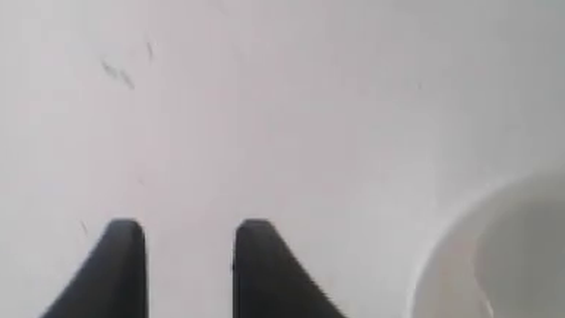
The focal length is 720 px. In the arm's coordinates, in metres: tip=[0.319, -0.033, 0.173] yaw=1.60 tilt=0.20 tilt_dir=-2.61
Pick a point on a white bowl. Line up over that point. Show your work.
White bowl: pixel (539, 304)
Going straight down, the gripper lands at: (224, 83)
Gap right in the image ≈ 0.125 m
Gap up in the image ≈ -0.083 m
Image right, in the arm's axes = (cos(yaw), sin(yaw)) = (cos(1.60), sin(1.60)) = (-0.029, 1.000)
Image up, in the arm's axes = (-sin(yaw), cos(yaw)) = (-1.000, -0.029)
Move = gap right × image right + gap up × image up = 0.125 × (-0.029, 1.000) + (-0.083) × (-1.000, -0.029) = (0.079, 0.127) m
Target = tip + move = (0.319, -0.033) + (0.079, 0.127) = (0.398, 0.094) m
Distance to move = √(0.079² + 0.127²) = 0.150 m
Already lined up (within 0.02 m)? 0.150 ≥ 0.02, so no
